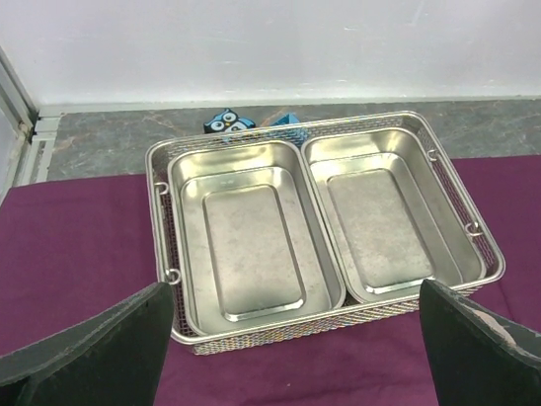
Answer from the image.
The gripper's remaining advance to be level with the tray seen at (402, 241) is 24.5 centimetres.
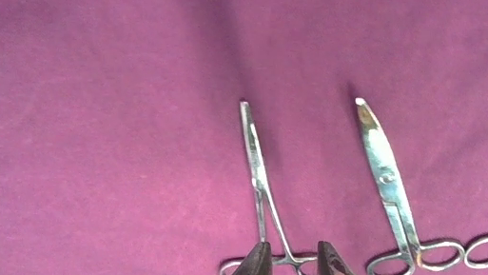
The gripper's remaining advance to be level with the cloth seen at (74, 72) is 3.7 centimetres.
